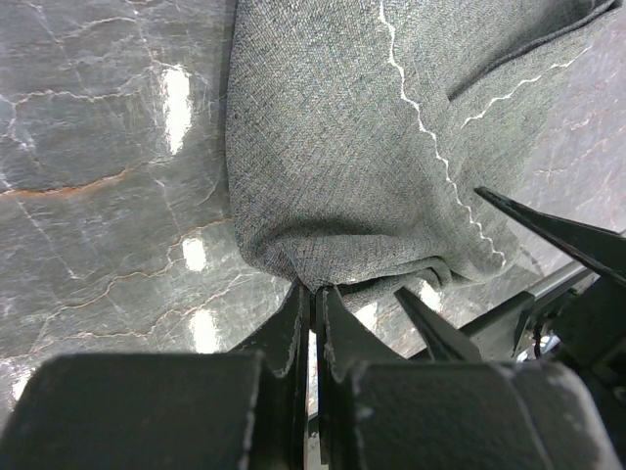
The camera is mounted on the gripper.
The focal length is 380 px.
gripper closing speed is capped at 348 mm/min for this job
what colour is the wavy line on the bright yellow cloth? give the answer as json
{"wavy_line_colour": "white", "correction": "the cloth is grey, not bright yellow"}

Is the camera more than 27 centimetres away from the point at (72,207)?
No.

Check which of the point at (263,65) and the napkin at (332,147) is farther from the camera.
The napkin at (332,147).

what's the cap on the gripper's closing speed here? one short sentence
the closing speed is capped at 348 mm/min.

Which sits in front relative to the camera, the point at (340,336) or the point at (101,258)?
The point at (340,336).

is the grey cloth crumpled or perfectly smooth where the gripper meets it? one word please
crumpled

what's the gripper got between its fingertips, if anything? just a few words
the edge of a grey cloth

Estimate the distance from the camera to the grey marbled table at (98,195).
About 12.8 centimetres.

